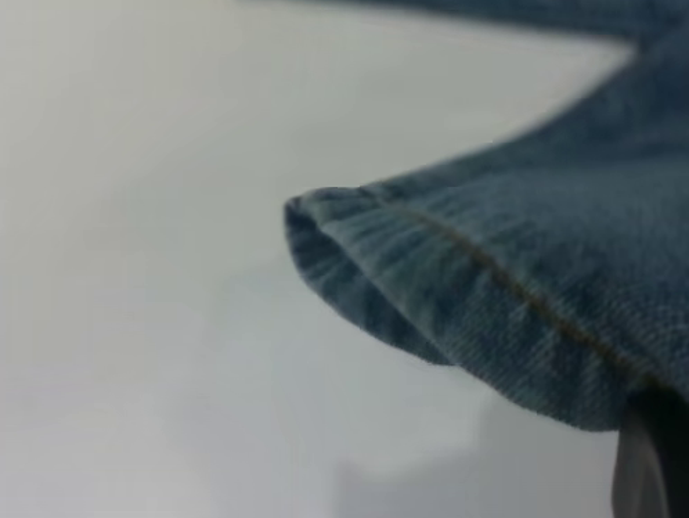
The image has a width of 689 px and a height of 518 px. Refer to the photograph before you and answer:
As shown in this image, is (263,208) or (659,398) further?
(263,208)

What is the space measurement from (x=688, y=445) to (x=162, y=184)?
213 millimetres

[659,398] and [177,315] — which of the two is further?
[177,315]

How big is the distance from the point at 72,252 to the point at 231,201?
5.9cm

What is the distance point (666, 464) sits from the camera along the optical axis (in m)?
0.103

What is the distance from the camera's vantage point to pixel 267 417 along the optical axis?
270mm

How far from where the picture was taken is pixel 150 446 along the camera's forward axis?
0.279m

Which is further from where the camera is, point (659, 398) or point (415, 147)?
point (415, 147)

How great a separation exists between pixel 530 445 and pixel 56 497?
157mm

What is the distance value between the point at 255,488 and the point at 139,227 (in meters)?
0.094

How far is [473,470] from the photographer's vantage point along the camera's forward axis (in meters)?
0.248

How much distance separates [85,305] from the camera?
0.948ft

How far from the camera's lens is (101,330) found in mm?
287

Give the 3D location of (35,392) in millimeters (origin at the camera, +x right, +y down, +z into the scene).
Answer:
(-104, 45, 291)

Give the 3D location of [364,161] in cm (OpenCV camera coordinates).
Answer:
(0.6, -3.1, 26.9)

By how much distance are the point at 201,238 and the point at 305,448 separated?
76mm

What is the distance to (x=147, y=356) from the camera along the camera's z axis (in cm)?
28.2

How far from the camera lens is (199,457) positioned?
0.901 ft

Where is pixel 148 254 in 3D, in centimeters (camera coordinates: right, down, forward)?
(-6.5, -0.2, 28.5)

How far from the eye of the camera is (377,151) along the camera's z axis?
0.268m

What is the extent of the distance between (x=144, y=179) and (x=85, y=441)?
8.9cm
